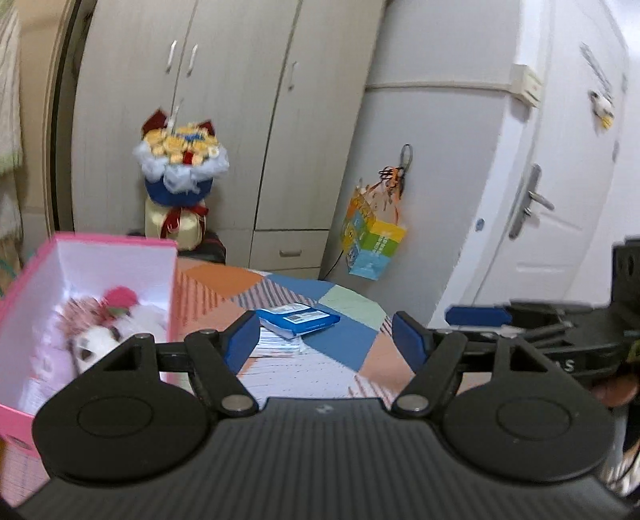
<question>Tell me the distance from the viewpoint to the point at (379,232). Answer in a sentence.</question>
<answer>The distance from the camera to the point at (379,232) is 0.831 m.</answer>
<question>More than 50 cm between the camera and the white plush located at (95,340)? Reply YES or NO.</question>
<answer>NO</answer>
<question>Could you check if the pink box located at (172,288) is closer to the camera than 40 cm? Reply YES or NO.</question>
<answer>YES</answer>
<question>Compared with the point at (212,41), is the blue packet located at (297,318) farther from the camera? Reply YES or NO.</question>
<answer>NO</answer>
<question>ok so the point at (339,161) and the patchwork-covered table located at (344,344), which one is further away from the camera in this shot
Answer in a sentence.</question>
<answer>Of the point at (339,161) and the patchwork-covered table located at (344,344), the one with the larger depth is the point at (339,161).</answer>
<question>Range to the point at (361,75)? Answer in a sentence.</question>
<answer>The range from the camera to the point at (361,75) is 1.026 m.</answer>
